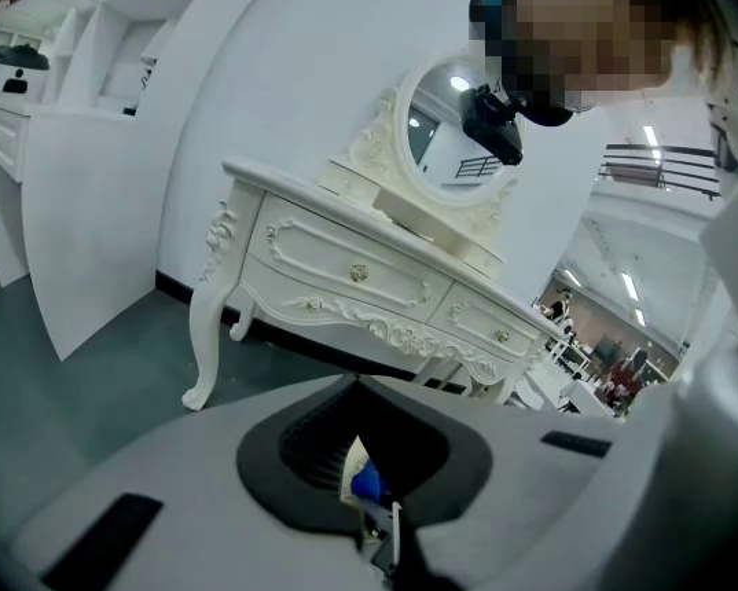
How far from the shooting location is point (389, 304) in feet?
1.382

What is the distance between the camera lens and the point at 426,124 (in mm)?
586

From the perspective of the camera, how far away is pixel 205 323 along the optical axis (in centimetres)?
37.4

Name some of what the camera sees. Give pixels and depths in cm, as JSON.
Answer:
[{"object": "dressing table", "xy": [373, 282], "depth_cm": 38.4}]

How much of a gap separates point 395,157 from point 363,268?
0.498 m

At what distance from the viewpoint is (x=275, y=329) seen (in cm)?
92.9

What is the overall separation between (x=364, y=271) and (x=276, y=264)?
0.498 feet

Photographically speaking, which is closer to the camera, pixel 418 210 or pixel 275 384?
pixel 418 210

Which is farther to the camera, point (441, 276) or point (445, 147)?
point (445, 147)

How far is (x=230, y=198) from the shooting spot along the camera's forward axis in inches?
11.20

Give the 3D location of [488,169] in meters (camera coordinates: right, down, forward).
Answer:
(0.483, -0.487, 0.677)

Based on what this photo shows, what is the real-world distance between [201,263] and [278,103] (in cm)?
72.0

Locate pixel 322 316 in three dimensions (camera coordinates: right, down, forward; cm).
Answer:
(-9.1, 4.3, 40.1)

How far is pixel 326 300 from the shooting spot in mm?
383

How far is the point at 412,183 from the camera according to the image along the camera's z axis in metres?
0.651

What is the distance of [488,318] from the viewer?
46.5cm

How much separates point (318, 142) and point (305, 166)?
0.318ft

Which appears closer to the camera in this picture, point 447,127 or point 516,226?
point 447,127
